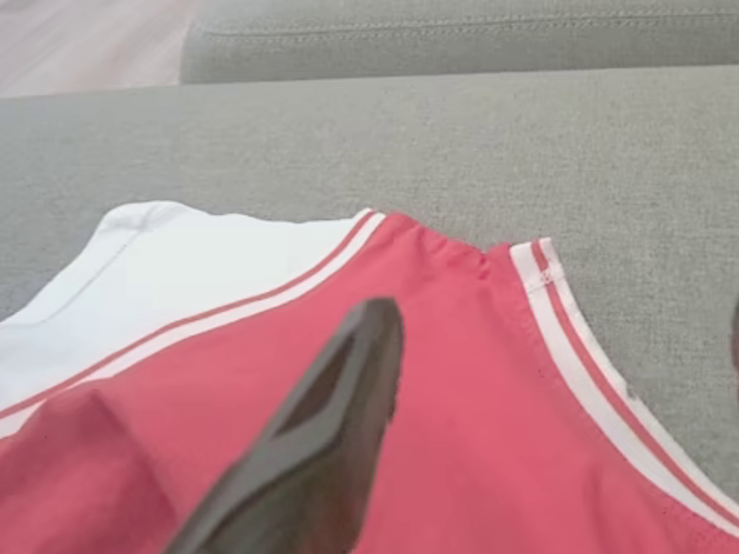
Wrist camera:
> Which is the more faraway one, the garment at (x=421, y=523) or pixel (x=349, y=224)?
Pixel (x=349, y=224)
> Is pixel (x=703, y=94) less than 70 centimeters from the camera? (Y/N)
Y
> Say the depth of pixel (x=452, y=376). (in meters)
About 0.25 meters
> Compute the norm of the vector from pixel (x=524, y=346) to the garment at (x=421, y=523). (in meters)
About 0.07 meters
